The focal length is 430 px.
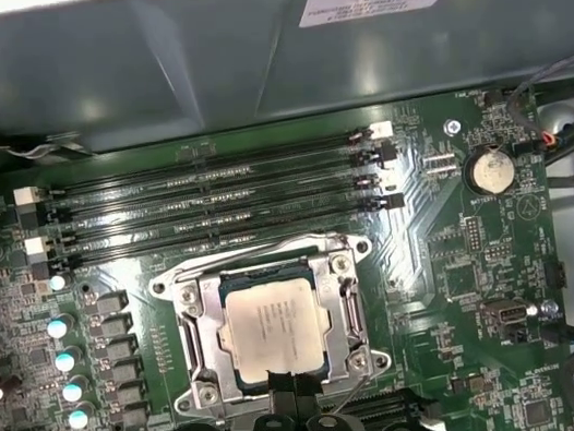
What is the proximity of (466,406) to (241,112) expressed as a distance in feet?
0.582

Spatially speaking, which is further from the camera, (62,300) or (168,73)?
(62,300)

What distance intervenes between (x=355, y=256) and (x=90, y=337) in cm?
12.7

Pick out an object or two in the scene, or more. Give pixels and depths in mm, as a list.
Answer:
- green motherboard (465, 276): 212 mm
- cpu (274, 327): 192 mm

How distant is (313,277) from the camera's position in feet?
0.640

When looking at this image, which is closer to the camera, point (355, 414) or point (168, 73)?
point (168, 73)

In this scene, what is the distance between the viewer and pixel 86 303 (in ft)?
0.620

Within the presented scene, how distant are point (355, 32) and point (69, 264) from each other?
0.145 m

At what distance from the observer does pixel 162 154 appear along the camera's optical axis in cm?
19.1

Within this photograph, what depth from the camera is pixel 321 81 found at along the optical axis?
0.484 feet

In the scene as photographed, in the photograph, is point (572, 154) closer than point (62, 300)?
No

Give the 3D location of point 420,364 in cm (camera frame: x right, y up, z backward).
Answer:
(6.5, -7.3, -21.0)

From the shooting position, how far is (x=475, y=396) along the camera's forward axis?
8.45 inches

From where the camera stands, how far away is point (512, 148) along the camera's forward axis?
21.2cm

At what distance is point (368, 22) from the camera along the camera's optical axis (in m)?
0.100

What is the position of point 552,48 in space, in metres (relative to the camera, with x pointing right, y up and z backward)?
(0.099, 0.062, -0.167)

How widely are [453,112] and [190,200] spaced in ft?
0.424

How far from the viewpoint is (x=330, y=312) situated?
196 mm
